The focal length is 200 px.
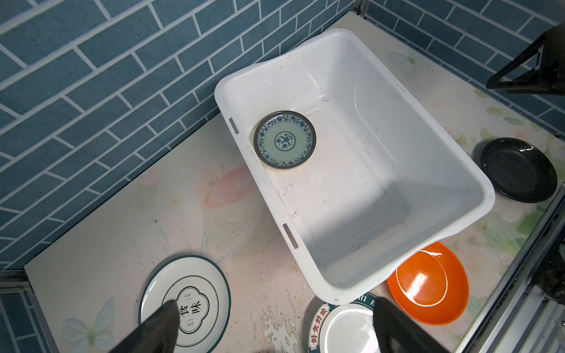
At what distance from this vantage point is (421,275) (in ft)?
1.305

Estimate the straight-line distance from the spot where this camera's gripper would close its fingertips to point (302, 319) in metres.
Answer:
0.345

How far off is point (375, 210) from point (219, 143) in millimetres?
406

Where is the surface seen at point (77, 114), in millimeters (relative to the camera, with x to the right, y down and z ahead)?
(-336, -126, 338)

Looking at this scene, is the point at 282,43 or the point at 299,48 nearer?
the point at 299,48

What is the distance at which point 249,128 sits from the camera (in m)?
0.494

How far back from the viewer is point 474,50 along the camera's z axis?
21.39 inches

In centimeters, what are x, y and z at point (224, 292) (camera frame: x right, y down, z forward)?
(-9.9, 18.5, 39.7)

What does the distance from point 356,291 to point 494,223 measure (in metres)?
0.408

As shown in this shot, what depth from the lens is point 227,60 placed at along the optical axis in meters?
0.469

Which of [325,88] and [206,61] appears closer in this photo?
[206,61]

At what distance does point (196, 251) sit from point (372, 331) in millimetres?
380

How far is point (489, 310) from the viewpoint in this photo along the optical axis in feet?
1.259

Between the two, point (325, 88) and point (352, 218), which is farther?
point (325, 88)

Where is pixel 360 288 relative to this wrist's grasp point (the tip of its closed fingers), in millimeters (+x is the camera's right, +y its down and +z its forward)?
(116, 68, 170)

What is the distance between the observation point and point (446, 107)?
20.63 inches

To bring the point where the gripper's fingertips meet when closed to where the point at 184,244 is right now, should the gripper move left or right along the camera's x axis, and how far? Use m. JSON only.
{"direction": "left", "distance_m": 0.197}

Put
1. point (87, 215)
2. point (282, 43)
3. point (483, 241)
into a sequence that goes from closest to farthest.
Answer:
point (483, 241)
point (87, 215)
point (282, 43)

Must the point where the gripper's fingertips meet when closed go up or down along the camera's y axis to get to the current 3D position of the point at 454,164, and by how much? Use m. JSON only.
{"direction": "up", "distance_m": 0.095}

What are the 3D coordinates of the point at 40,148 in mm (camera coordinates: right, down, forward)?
(-393, -72, 332)

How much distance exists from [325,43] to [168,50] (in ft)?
1.024

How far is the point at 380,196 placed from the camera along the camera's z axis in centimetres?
44.8

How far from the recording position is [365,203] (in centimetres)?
44.6

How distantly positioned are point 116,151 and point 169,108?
0.463ft

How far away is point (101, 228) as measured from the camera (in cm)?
45.7

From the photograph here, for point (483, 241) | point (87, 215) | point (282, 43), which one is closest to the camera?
point (483, 241)

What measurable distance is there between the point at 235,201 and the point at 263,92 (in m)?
0.240
